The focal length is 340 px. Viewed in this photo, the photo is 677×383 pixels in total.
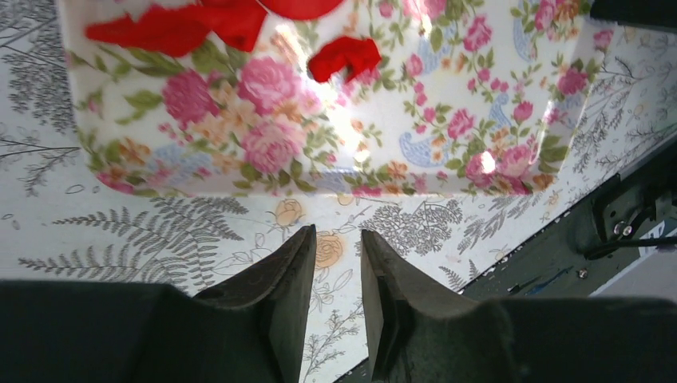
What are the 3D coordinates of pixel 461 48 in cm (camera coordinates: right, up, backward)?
(7.2, 8.8, -20.3)

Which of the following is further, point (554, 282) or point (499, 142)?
point (554, 282)

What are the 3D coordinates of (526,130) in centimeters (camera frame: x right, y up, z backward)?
(13.2, 4.6, -24.1)

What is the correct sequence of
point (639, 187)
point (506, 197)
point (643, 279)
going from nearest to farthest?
1. point (506, 197)
2. point (639, 187)
3. point (643, 279)

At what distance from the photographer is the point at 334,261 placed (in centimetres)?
23.9

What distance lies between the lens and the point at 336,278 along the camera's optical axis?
0.810 ft

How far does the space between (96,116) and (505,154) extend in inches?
9.86

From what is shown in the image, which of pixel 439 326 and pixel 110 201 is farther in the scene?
pixel 110 201

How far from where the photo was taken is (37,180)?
169mm

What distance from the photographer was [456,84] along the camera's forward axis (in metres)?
0.211

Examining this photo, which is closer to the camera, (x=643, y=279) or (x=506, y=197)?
(x=506, y=197)

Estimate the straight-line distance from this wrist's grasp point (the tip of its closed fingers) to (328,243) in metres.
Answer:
0.084

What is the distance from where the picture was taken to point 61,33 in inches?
5.92

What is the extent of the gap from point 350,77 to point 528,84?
0.126 m

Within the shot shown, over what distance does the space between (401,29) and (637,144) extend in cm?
24.7

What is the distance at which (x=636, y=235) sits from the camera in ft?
1.052

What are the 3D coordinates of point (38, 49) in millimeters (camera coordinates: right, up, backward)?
(-133, 65, -150)

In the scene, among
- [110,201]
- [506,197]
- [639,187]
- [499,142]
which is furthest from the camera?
[639,187]

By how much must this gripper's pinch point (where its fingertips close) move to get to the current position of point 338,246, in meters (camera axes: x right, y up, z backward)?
(0.001, -0.016, -0.086)

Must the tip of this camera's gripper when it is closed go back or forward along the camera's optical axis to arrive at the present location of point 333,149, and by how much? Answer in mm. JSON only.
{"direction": "forward", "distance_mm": 56}

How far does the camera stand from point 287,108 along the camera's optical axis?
7.45 inches

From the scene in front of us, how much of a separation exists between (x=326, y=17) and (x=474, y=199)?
0.165 metres

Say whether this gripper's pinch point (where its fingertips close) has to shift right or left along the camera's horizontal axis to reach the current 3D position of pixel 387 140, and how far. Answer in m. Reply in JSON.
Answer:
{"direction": "right", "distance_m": 0.031}

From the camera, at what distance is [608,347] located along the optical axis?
30mm

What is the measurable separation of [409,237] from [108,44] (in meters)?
0.210

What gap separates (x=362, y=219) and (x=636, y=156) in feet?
0.841

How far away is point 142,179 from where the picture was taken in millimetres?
183
